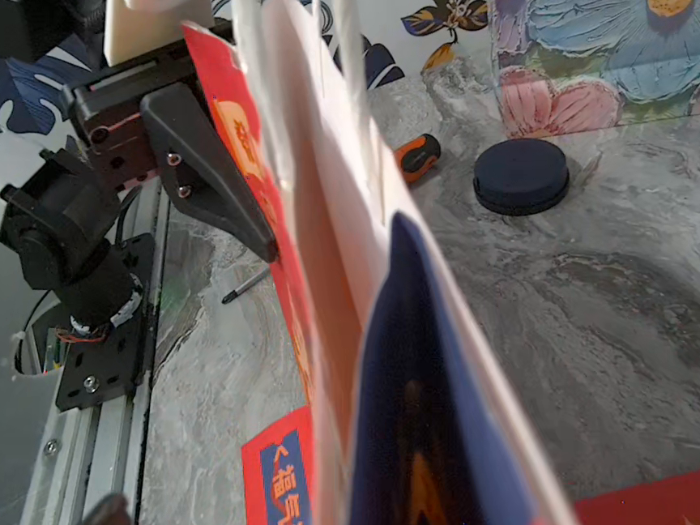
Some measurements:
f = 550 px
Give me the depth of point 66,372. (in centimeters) 47.3 centimeters
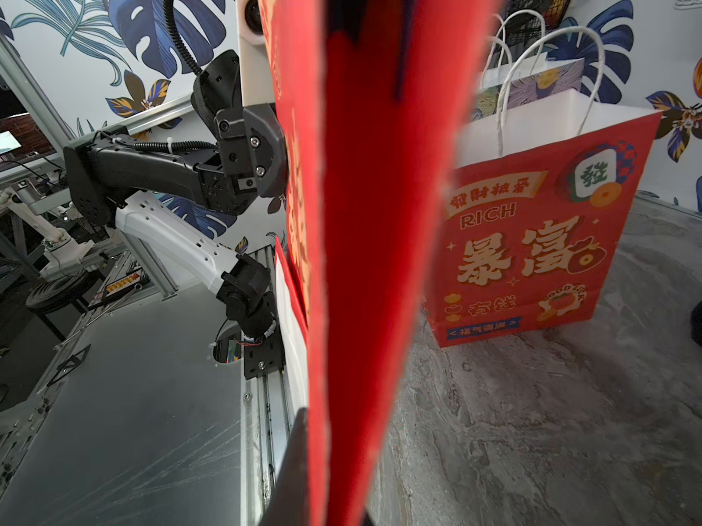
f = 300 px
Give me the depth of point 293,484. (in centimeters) 6.4 centimeters
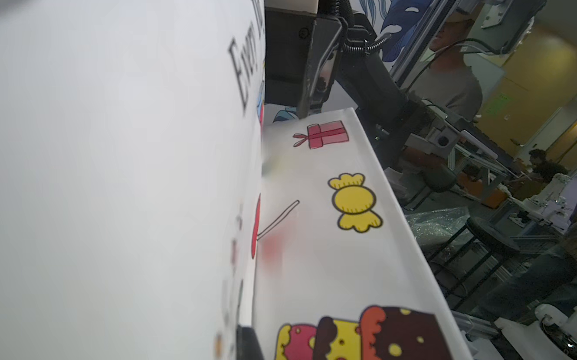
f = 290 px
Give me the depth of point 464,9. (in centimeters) 69.1 centimeters
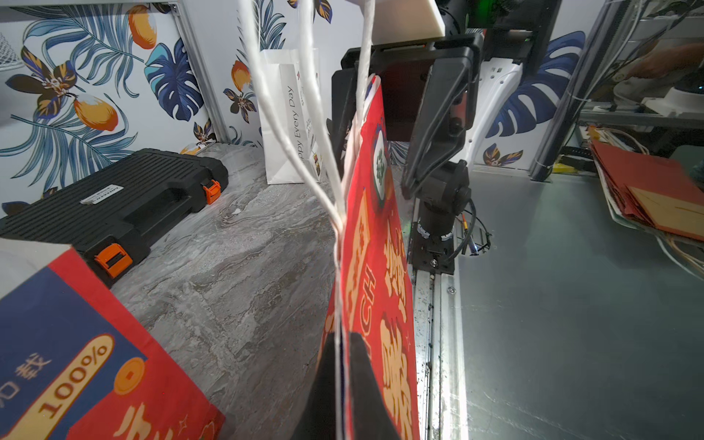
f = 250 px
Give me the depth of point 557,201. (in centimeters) 56.2 centimeters
